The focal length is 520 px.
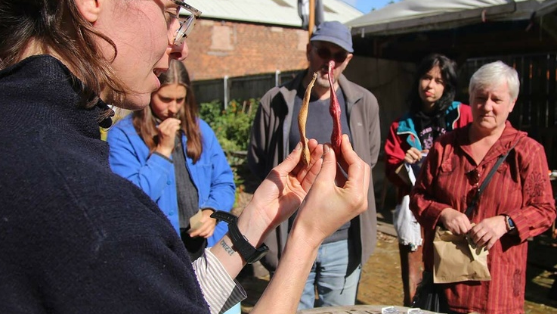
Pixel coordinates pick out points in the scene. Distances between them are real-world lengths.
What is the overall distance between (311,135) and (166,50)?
7.06 ft

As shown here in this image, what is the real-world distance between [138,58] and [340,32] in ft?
7.98

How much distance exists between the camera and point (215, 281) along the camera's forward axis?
1.33 m

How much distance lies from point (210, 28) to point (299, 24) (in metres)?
4.11

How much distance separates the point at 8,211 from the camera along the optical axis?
0.75m

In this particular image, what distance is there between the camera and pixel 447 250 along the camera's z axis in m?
2.48

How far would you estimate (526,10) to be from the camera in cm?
546

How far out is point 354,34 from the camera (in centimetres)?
760

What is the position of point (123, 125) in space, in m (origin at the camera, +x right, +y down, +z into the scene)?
(-0.86, -0.18, 3.05)

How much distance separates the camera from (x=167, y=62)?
3.65ft

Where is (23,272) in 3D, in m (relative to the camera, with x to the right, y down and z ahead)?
(-0.34, 0.15, 0.74)

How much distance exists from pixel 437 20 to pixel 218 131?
685 centimetres

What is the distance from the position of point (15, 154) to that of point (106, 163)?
143mm

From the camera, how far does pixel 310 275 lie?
10.2 ft

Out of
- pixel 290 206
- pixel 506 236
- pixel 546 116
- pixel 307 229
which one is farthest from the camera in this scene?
pixel 546 116

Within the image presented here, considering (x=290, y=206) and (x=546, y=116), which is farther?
(x=546, y=116)

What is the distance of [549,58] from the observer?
319 inches

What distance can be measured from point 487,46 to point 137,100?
8.28m

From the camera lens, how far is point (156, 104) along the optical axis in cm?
310

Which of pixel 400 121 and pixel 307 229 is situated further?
pixel 400 121

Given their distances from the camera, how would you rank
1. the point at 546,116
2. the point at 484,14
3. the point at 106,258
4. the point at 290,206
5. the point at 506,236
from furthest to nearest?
1. the point at 546,116
2. the point at 484,14
3. the point at 506,236
4. the point at 290,206
5. the point at 106,258

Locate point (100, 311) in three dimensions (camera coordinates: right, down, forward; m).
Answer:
(-0.23, 0.21, 0.72)

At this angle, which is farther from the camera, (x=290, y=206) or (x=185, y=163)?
(x=185, y=163)
